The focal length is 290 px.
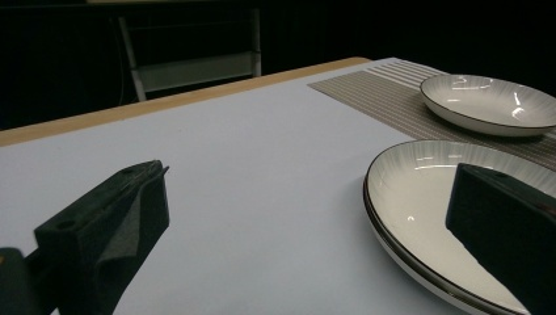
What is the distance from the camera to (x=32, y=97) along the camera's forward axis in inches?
53.16

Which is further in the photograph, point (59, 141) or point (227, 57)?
point (227, 57)

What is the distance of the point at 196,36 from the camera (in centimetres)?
162.7

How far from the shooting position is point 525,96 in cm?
44.1

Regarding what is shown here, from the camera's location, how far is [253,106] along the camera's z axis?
438 millimetres

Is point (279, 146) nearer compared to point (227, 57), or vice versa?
point (279, 146)

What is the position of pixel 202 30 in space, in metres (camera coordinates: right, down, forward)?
(-0.435, -0.730, 1.630)

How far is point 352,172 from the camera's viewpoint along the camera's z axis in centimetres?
30.7

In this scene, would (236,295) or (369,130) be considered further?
(369,130)

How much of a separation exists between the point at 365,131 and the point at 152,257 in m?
0.291

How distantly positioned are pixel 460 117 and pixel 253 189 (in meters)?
0.294

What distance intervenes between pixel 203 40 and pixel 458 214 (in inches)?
70.64

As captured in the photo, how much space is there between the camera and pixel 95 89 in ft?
4.890

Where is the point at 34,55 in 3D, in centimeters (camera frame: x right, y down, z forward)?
(-109.9, -46.1, 127.6)

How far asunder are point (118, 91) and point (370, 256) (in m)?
1.718

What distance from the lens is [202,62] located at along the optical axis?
171.9 centimetres

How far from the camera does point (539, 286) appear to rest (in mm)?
62

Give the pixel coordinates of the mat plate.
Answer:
(489, 103)
